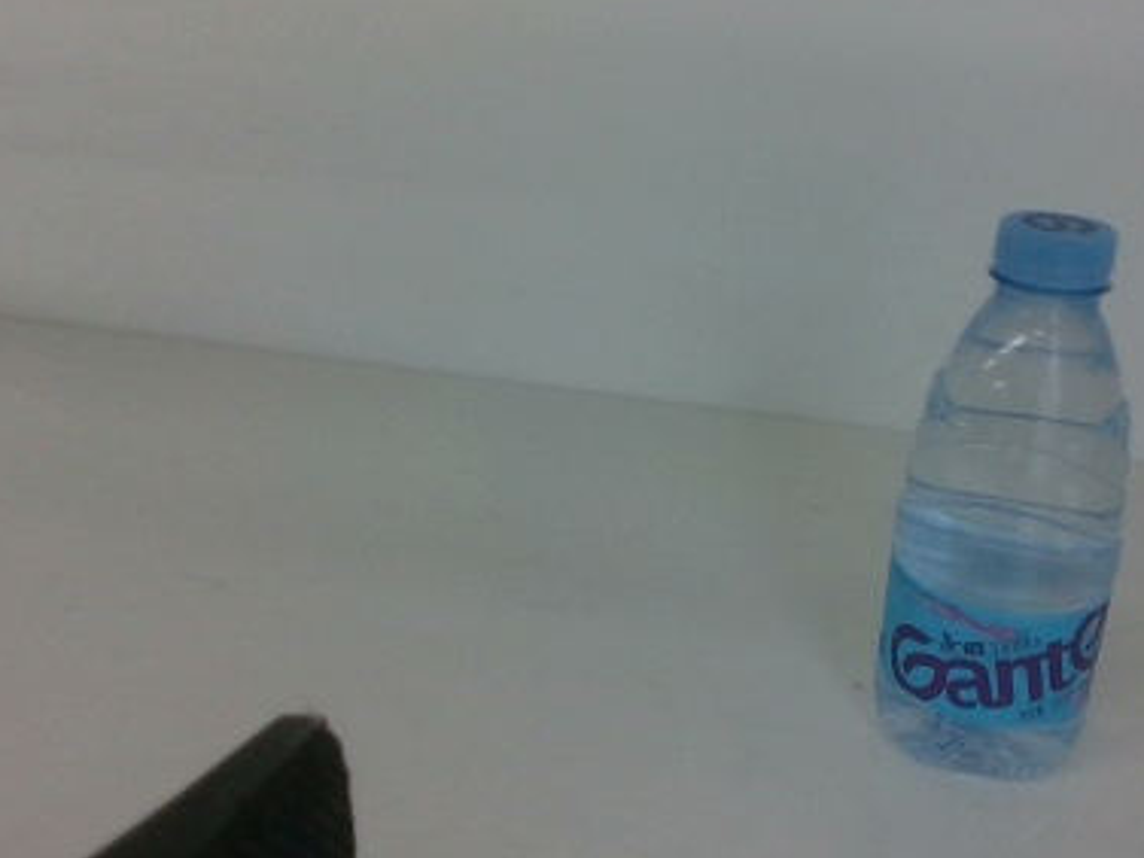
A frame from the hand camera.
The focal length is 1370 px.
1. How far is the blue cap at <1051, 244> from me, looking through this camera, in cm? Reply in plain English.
From where the picture was taken, the blue cap at <1051, 244> is about 35.0 cm away.
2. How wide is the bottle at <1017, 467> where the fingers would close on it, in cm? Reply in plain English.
In reality, the bottle at <1017, 467> is 6.1 cm wide.
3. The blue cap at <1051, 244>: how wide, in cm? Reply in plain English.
The physical width of the blue cap at <1051, 244> comes out to 3.0 cm.
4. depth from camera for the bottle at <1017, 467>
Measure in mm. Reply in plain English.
The camera is separated from the bottle at <1017, 467> by 372 mm.
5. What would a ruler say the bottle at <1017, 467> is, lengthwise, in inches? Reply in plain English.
Lengthwise, the bottle at <1017, 467> comes in at around 6.5 in.
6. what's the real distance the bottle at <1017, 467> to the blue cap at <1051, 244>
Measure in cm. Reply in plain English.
As the crow flies, the bottle at <1017, 467> to the blue cap at <1051, 244> is 6.1 cm.
